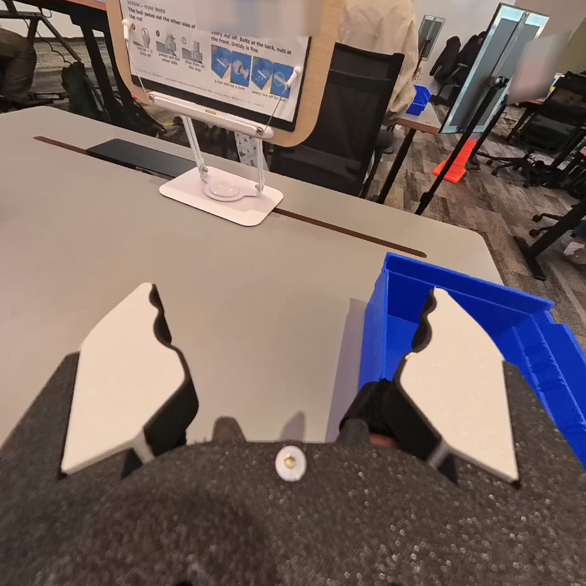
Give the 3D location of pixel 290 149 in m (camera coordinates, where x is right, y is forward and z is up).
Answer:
(-0.016, 1.227, 0.714)

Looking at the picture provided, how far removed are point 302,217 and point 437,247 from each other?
0.30m

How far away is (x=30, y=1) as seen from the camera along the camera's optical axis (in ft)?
5.05

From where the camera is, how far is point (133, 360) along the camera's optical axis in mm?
75

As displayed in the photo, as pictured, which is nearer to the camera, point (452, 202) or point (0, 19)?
point (452, 202)

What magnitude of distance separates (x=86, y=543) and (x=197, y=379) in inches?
10.11

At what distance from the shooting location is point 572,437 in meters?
0.24

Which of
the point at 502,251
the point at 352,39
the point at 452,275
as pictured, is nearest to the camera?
the point at 452,275

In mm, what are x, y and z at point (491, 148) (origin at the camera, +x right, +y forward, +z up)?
(3256, 4066, 2391)

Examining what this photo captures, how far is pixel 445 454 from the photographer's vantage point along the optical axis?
57 mm

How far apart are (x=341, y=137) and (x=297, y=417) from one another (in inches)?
47.33

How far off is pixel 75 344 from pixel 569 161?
572.2cm

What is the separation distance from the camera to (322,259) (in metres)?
0.45

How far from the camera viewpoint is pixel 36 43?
3669 millimetres

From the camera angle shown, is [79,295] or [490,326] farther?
[490,326]

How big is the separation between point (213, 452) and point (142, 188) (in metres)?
0.59

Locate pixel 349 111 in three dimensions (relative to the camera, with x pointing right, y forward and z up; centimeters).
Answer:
(23.2, 101.1, 74.4)

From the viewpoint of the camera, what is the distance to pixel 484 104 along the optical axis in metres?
0.84

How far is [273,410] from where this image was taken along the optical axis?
0.27m

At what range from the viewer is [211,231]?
1.468ft

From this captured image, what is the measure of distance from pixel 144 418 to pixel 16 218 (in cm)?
54.2

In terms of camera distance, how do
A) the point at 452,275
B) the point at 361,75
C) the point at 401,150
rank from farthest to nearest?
the point at 401,150 > the point at 361,75 > the point at 452,275

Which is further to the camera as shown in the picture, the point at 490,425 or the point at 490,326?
the point at 490,326
